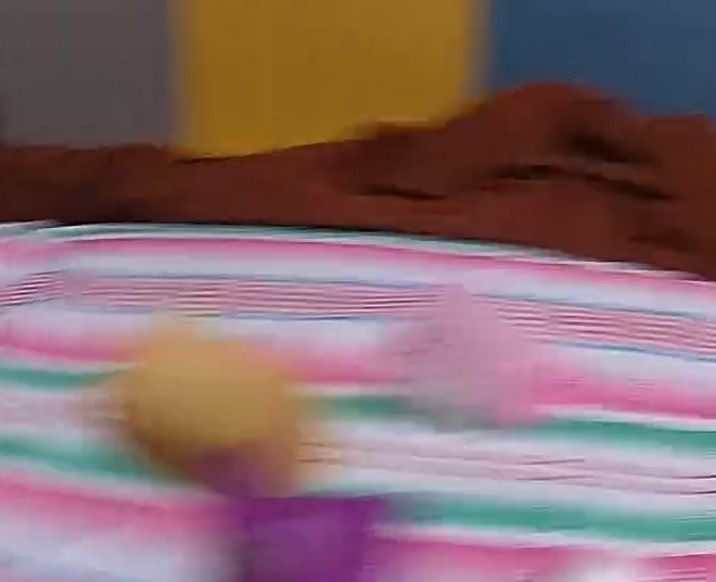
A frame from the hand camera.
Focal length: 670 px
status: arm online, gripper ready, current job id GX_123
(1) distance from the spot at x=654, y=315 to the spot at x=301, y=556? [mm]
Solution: 214mm
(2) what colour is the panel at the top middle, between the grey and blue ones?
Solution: it's a mustard yellow.
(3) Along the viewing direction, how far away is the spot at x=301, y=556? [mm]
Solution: 161mm
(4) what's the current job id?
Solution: GX_123
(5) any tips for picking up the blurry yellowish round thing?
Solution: go slowly and grip it gently
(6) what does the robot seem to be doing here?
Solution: it looks like the camera is moving over some items on a striped cloth, maybe to pick one up, but it's too blurry to be sure.
